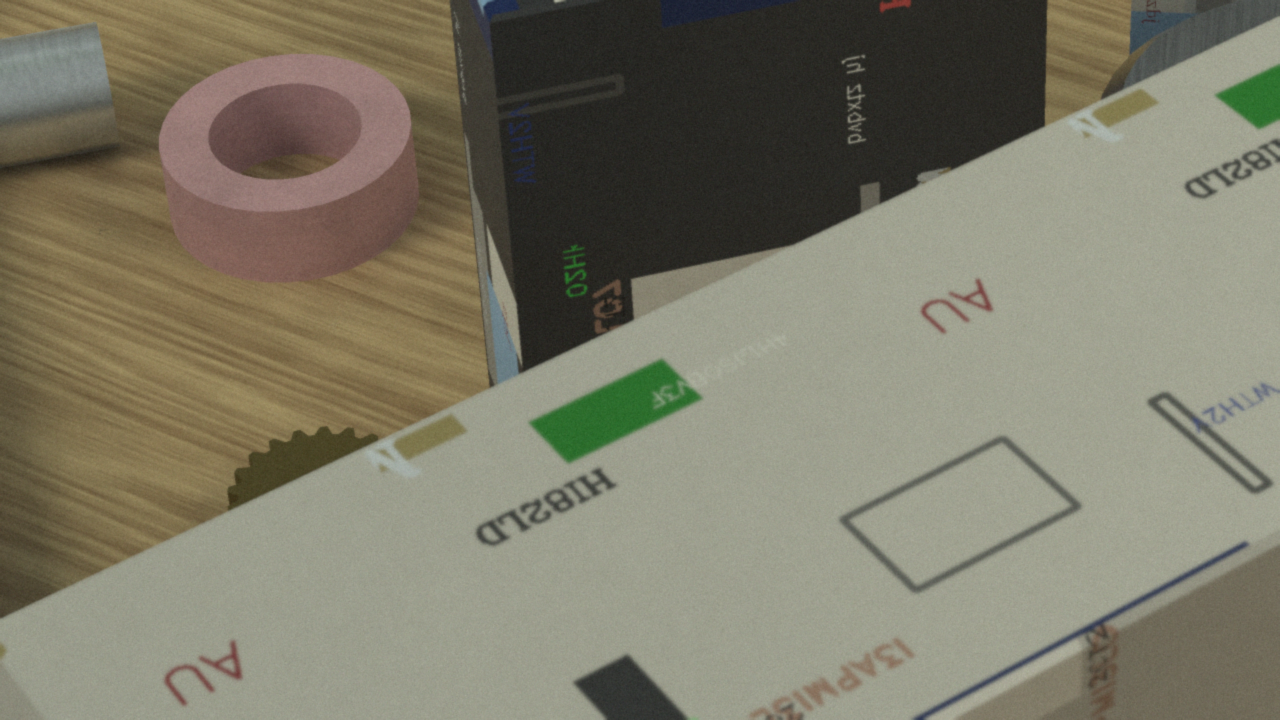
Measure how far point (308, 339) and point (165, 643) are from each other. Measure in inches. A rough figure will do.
18 inches
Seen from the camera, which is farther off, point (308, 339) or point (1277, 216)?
point (308, 339)
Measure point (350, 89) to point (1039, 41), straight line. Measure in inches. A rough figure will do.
9 inches
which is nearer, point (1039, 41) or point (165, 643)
point (165, 643)
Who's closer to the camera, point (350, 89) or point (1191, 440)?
point (1191, 440)
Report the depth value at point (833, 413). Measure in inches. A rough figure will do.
14 inches
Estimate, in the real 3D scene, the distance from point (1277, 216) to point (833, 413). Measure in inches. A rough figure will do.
2 inches
